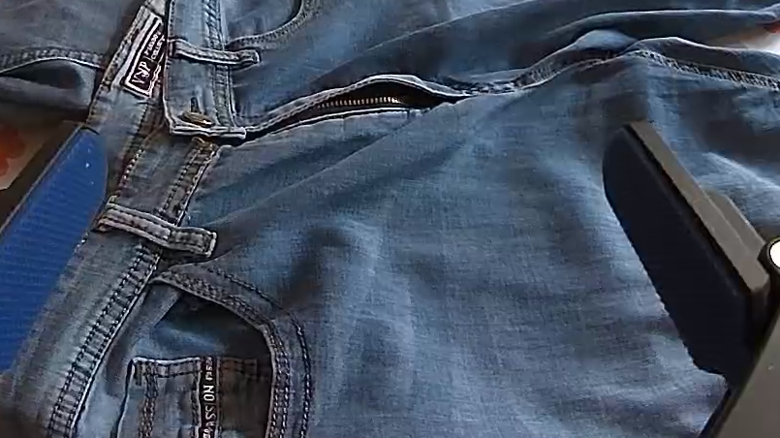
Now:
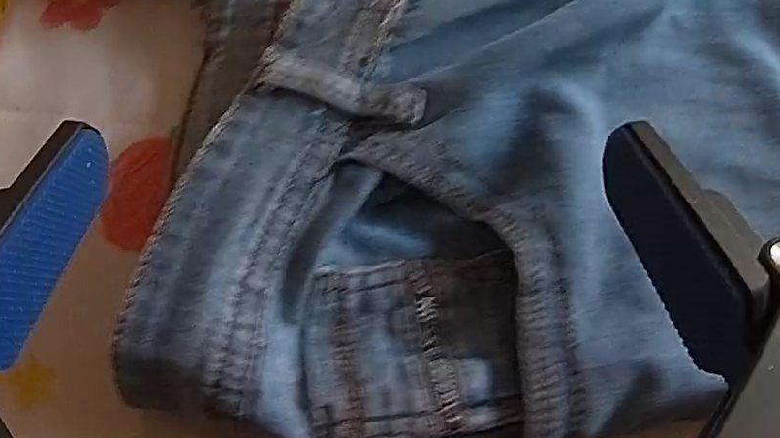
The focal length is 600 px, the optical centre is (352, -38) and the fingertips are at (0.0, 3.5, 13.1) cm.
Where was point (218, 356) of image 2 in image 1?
[51, 409]
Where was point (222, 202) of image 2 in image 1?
[64, 308]
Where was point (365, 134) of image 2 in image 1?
[171, 263]
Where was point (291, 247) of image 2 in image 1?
[112, 342]
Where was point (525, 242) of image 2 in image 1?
[283, 349]
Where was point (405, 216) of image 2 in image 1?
[207, 324]
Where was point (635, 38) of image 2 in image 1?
[430, 172]
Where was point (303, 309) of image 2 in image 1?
[123, 386]
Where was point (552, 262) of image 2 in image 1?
[301, 365]
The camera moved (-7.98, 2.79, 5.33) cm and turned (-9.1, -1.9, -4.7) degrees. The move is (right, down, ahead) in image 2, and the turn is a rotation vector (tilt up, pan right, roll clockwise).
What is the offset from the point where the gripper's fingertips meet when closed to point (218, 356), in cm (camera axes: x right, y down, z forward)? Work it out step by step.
In image 1: (51, 409)
Lens distortion: too large to triangulate
Estimated depth ≈ 12.0 cm
Right of the camera ≈ -3.3 cm
Down from the camera ≈ 9.6 cm
Offset = (right, down, depth) − fingertips = (-3.3, 9.6, 12.0) − (0.0, 3.5, 13.1) = (-3.3, 6.1, -1.1) cm
If I closed now, would that point be between the fingertips? no
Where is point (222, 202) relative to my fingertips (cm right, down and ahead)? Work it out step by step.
In image 1: (64, 308)
Lens distortion: too large to triangulate
Estimated depth ≈ 15.7 cm
Right of the camera ≈ -3.7 cm
Down from the camera ≈ 6.8 cm
Offset = (right, down, depth) − fingertips = (-3.7, 6.8, 15.7) − (0.0, 3.5, 13.1) = (-3.7, 3.3, 2.6) cm
If I closed now, would that point be between the fingertips? no
